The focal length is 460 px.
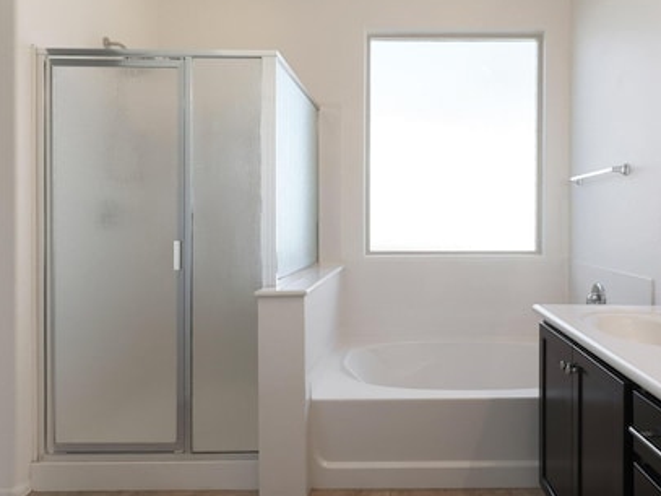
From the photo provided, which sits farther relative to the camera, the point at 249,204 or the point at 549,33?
the point at 549,33

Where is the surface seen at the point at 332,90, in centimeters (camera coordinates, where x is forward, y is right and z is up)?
(296, 2, 102)

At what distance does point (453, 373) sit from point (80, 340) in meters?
1.96

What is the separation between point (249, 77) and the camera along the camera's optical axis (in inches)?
82.2

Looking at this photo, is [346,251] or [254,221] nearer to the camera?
[254,221]

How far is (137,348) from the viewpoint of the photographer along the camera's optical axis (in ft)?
7.41

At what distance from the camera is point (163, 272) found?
2217 millimetres

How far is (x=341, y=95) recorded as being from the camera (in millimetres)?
2953

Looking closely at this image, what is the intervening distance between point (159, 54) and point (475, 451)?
2215mm

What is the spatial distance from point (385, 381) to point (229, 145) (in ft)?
5.31

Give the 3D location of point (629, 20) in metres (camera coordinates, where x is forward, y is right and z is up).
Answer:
(1.91, 1.39, 1.06)

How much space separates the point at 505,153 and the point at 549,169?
1.02 ft

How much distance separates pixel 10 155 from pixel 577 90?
2.89 m

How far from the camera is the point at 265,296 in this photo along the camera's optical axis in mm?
2011

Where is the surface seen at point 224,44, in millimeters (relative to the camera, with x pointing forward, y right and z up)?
(3039, -654, 1304)

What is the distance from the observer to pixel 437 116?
9.86 feet

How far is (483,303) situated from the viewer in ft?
9.50

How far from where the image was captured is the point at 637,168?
1.89m

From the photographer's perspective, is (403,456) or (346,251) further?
(346,251)

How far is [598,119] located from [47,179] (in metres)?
2.68

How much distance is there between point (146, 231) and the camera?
221 centimetres
